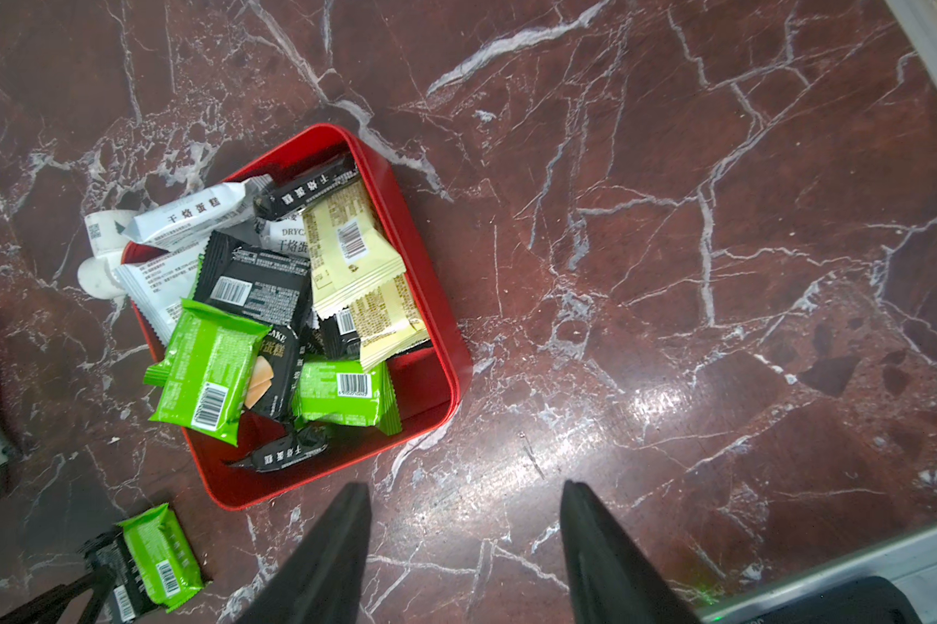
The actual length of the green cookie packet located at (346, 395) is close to 69 mm.
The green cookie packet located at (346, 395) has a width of 43 mm.
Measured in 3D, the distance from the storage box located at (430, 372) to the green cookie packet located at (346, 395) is 60 mm.
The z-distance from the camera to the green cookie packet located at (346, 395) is 247 mm.
